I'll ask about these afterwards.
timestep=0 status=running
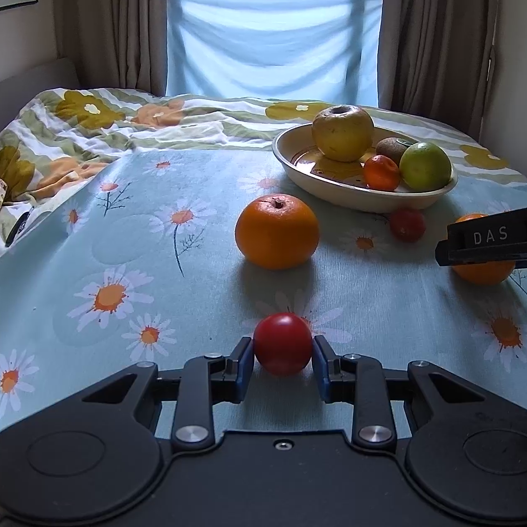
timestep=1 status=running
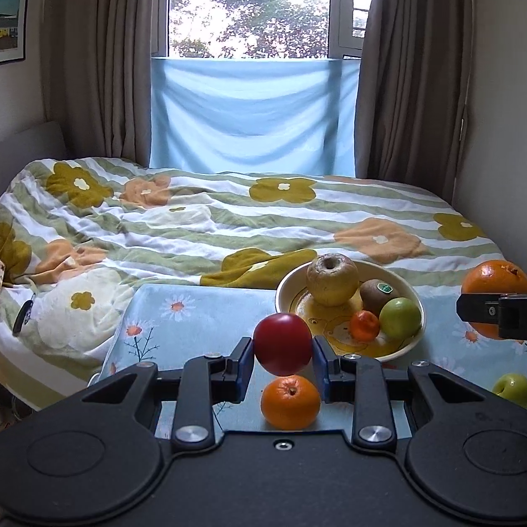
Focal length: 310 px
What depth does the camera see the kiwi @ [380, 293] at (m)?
0.404 metres from the camera.

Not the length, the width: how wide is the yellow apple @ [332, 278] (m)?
Approximately 0.071 metres.

